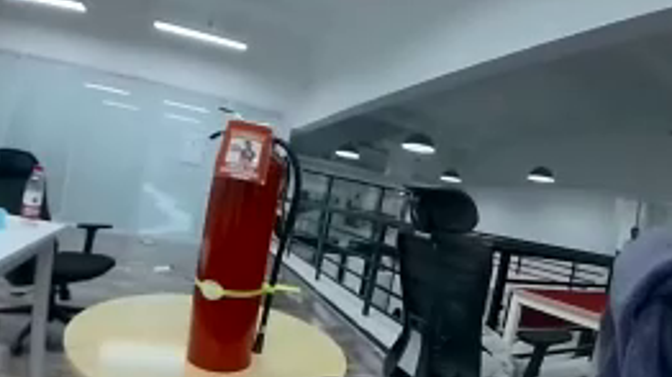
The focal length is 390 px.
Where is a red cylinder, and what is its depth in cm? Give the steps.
Location: (244, 193)
Edge pixels: (203, 242), (267, 253)
Size in pixels = sqrt((267 - 203)**2 + (253 - 242)**2) = 65 px
Actual size ~ 11.8 cm
Depth = focal length * actual size / size in pixels = 390 * 11.8 / 65 = 70.8 cm
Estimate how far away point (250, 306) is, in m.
0.70
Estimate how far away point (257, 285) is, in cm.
70.8
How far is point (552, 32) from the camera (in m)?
1.98
